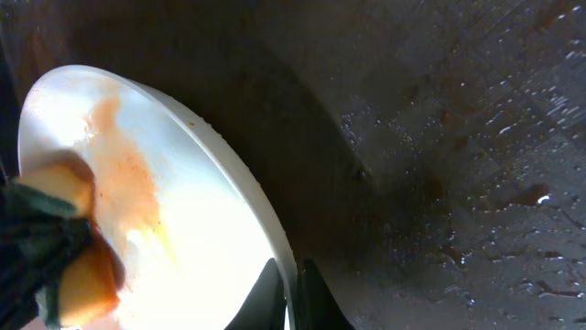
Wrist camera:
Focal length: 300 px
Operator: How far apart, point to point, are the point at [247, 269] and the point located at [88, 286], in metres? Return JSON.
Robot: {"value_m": 0.111}
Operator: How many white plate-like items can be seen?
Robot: Just one
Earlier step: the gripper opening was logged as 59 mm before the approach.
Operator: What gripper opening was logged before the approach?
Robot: 59 mm
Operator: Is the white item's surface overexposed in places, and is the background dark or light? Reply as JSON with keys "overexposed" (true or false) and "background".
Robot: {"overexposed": true, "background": "dark"}
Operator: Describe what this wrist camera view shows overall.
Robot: A white, round-edged item that looks like a plate, with orange-red smears on it, is on the left over a dark, wet-looking surface. Black gripper parts reach in at the left and bottom edges, and something orange and dark green is by the left one. Drops of liquid are scattered over the dark surface on the right.
